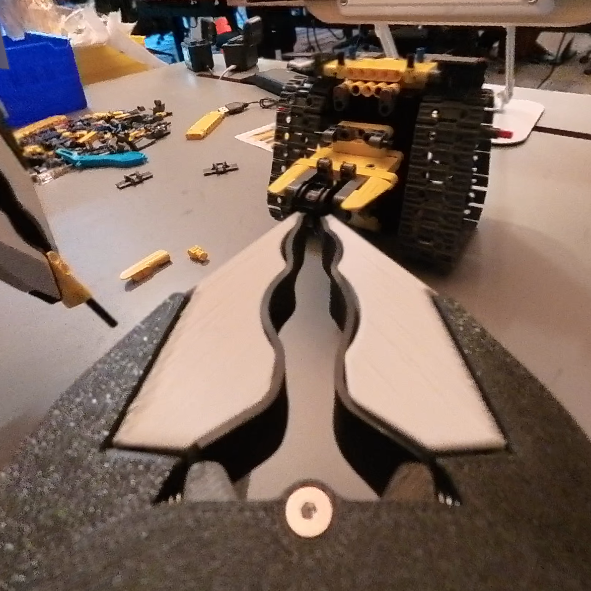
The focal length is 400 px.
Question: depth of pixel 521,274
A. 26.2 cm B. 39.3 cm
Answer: A

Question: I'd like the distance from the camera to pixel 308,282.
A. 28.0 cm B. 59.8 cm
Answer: A

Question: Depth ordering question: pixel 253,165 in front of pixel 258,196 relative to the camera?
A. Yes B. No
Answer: B

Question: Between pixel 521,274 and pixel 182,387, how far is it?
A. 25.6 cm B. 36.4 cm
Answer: A

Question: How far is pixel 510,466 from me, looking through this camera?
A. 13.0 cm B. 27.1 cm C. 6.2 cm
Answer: C

